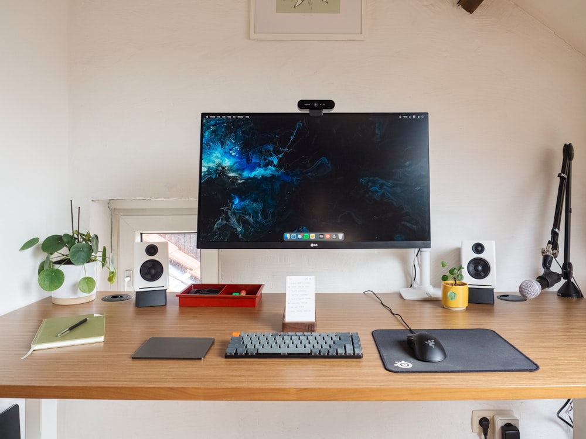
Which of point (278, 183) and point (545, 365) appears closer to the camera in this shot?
point (545, 365)

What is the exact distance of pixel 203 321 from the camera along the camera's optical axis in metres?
1.05

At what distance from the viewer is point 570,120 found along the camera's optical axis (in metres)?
1.44

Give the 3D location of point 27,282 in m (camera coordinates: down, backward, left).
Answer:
(0.20, -1.21, 0.84)

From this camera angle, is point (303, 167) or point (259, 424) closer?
point (303, 167)

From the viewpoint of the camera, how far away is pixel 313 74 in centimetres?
144

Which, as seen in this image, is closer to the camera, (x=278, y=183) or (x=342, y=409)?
(x=278, y=183)

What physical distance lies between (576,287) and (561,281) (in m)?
0.13

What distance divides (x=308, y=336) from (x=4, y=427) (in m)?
0.90

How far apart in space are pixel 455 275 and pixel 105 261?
1.21 m

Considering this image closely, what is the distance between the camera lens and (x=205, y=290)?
1307mm

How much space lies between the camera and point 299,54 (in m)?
1.44

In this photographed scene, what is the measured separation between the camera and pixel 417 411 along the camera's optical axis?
1419 millimetres

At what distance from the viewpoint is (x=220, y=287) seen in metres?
1.34

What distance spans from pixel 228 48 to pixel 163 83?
278mm

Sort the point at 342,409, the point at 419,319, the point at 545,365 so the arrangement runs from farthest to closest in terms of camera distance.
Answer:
the point at 342,409 → the point at 419,319 → the point at 545,365

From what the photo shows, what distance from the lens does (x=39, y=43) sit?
1.29 m

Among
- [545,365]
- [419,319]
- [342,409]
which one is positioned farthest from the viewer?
[342,409]

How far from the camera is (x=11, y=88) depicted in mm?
1155

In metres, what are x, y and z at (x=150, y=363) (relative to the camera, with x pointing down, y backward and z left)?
(0.29, -0.77, 0.29)

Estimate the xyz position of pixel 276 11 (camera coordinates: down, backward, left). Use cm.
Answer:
(-78, -144, 6)

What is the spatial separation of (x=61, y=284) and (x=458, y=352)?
3.70 feet

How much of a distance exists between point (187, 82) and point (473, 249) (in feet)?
3.90
